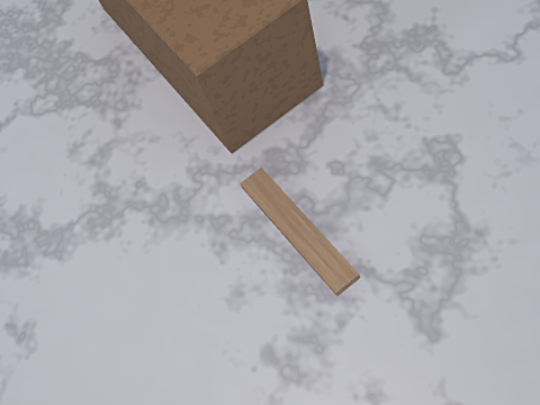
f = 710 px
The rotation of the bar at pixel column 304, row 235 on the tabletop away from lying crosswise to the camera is 53°.
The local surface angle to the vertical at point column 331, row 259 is 90°.
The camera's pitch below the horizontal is 62°.
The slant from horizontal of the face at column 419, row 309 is 0°.
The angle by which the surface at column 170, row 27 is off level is 0°.
